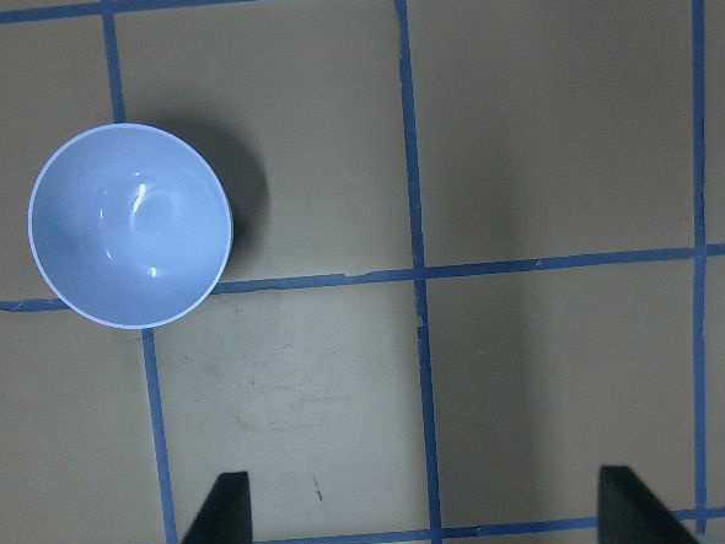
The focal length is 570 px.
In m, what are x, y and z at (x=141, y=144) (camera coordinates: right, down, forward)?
(-0.166, -0.096, 0.435)

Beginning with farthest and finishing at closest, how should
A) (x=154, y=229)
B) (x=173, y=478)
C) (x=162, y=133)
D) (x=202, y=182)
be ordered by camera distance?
(x=173, y=478), (x=154, y=229), (x=202, y=182), (x=162, y=133)

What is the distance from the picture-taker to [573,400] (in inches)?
19.71

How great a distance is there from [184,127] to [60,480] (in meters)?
0.337

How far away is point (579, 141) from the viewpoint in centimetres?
47.8

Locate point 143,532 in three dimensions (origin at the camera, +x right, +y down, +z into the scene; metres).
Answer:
(-0.200, 0.238, 0.522)

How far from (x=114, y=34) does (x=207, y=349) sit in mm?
275

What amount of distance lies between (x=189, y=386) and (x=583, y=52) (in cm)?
44.1

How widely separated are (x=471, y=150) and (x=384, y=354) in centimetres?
19.1

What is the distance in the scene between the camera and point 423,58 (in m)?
0.474

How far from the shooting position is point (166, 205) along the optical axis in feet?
1.578

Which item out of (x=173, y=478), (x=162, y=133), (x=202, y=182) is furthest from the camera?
(x=173, y=478)

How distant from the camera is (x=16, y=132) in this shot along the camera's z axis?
488mm

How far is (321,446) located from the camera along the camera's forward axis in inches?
20.10

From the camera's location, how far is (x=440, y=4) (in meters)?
0.469

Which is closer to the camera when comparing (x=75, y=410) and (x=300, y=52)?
(x=300, y=52)

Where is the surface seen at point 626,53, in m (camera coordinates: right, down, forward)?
(0.219, -0.182, 0.469)

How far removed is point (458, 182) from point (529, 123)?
76 millimetres

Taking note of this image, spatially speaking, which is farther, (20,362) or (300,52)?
(20,362)

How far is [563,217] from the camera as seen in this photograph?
0.485 m

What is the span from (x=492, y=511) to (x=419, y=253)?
0.244 m

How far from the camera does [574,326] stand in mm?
494
